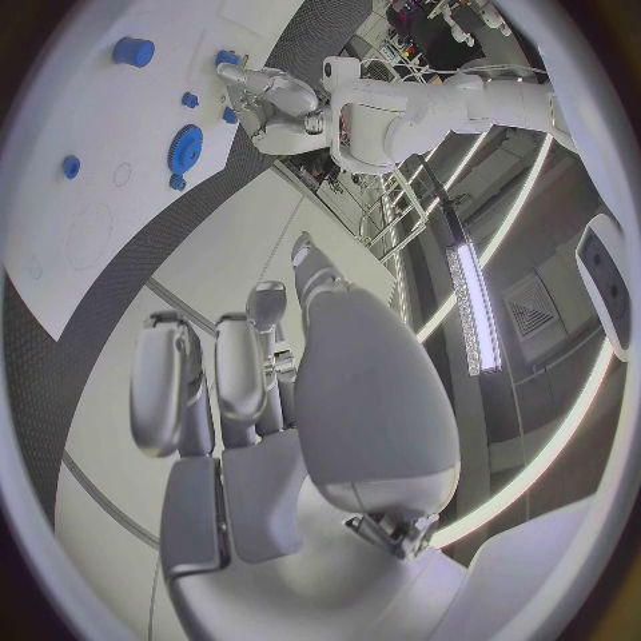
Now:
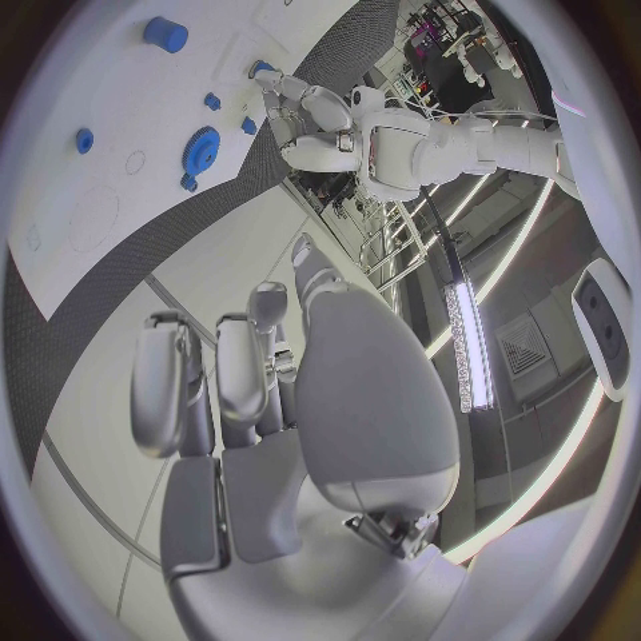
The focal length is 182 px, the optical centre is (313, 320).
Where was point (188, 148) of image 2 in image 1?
[172, 150]
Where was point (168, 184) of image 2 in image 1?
[158, 188]
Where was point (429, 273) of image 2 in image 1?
[431, 238]
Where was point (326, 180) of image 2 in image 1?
[318, 157]
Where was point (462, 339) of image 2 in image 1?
[467, 304]
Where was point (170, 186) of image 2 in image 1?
[159, 189]
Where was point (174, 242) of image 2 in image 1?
[170, 243]
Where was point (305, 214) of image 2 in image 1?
[299, 194]
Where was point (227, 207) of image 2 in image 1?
[219, 199]
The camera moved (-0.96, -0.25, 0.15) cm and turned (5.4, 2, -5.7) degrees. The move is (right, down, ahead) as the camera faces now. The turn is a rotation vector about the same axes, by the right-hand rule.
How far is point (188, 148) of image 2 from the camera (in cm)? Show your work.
Match in image 1: (172, 150)
Lens distortion: too large to triangulate
Depth ≈ 16.4 cm
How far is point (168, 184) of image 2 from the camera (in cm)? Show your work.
Match in image 1: (158, 188)
Lens distortion: too large to triangulate
Depth ≈ 18.1 cm
